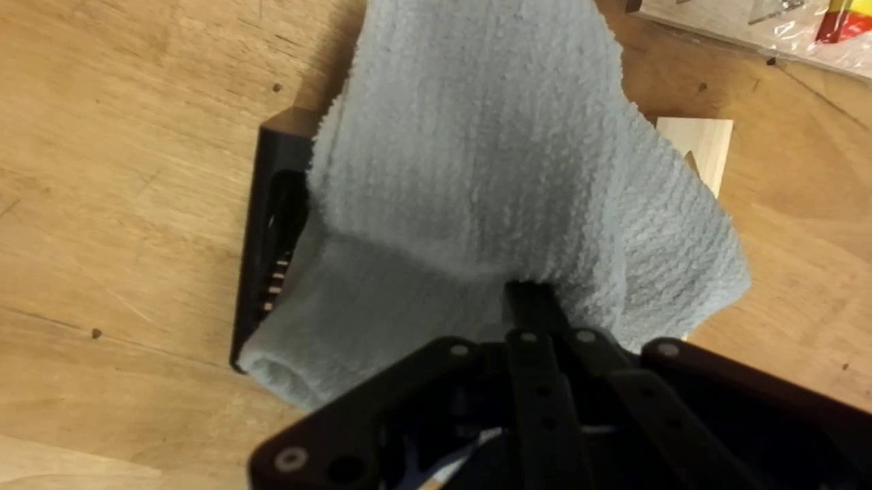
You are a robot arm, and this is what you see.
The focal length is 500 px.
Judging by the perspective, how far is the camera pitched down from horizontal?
Roughly 68 deg
